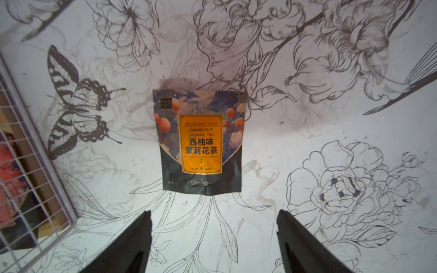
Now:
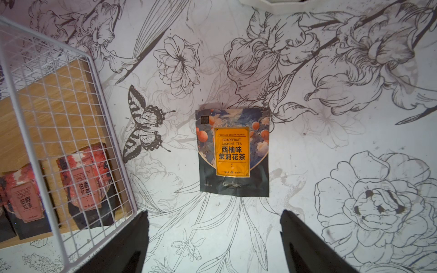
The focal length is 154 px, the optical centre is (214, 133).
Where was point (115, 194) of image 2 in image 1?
[37, 205]
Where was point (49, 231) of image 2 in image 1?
out of view
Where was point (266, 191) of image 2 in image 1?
[238, 185]
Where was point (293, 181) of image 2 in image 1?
[267, 173]
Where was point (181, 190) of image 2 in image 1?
[138, 191]
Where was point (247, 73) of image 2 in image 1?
[222, 45]
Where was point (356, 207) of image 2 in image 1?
[322, 194]
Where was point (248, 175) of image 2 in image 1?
[220, 171]
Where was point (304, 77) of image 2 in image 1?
[286, 57]
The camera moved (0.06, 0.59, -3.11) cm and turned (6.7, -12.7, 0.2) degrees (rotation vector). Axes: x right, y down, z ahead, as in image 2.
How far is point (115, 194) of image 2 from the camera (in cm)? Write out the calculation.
Match in image 1: (37, 205)
Lens distortion: small, but non-square pixels can throw off triangulation
Depth by eye ≈ 17.9 cm
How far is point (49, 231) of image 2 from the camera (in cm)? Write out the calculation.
Match in image 1: out of view, so can't triangulate
Depth by eye ≈ 21.2 cm
